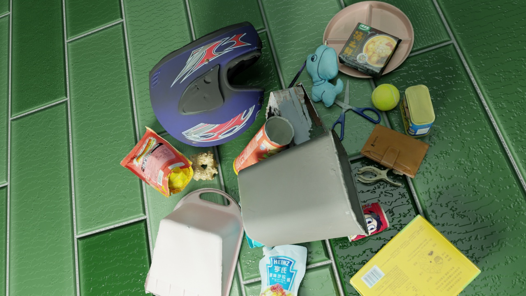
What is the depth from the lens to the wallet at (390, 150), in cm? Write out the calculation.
Edges: (367, 139), (421, 162)
Physical size across the view ≈ 13.8 cm
Size in the image = √((421 − 367)² + (162 − 139)²) = 59 px
Focal length ≈ 380 px
Distance = focal length × physical size ÷ size in the image = 380 × 13.8 ÷ 59 = 88.9 cm
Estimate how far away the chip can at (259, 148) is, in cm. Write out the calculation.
Edges: (283, 117), (237, 175)
Physical size across the view ≈ 17.1 cm
Size in the image = √((283 − 237)² + (175 − 117)²) = 74 px
Distance = focal length × physical size ÷ size in the image = 380 × 17.1 ÷ 74 = 87.8 cm
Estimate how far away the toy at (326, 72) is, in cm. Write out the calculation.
Edges: (319, 46), (330, 106)
Physical size across the view ≈ 15.8 cm
Size in the image = √((330 − 319)² + (106 − 46)²) = 61 px
Distance = focal length × physical size ÷ size in the image = 380 × 15.8 ÷ 61 = 98.4 cm
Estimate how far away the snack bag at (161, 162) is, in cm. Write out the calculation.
Edges: (135, 145), (187, 183)
Physical size across the view ≈ 17.0 cm
Size in the image = √((187 − 135)² + (183 − 145)²) = 64 px
Distance = focal length × physical size ÷ size in the image = 380 × 17.0 ÷ 64 = 100.9 cm
